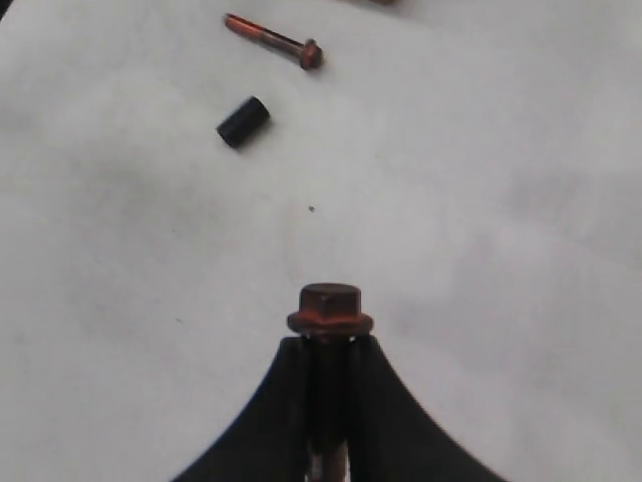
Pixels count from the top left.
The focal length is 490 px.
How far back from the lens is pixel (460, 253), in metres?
0.318
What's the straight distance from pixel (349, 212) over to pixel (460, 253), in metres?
0.077
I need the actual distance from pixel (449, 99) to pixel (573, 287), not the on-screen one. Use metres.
0.148
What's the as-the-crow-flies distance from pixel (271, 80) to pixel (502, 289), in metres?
0.215
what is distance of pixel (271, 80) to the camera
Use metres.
0.362
